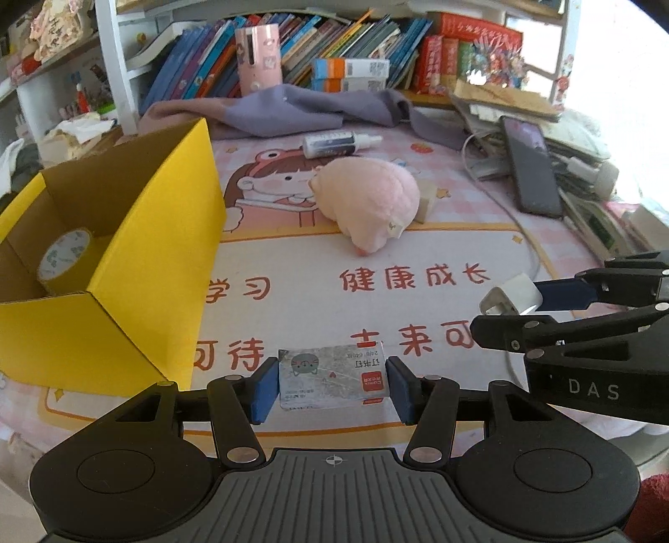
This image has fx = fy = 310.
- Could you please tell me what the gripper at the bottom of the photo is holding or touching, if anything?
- It has a small, flat packet with a grey and red design between its fingers.
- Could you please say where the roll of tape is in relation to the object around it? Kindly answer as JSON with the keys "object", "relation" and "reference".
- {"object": "roll of tape", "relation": "in", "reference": "yellow box"}
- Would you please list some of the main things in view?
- Books, yellow box, tape roll, pink plush toy, phone, white tube, charger, small packet, grippers
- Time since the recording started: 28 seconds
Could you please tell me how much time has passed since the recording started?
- 28 seconds have passed since the recording started.
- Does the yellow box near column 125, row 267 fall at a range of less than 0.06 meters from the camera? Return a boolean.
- false
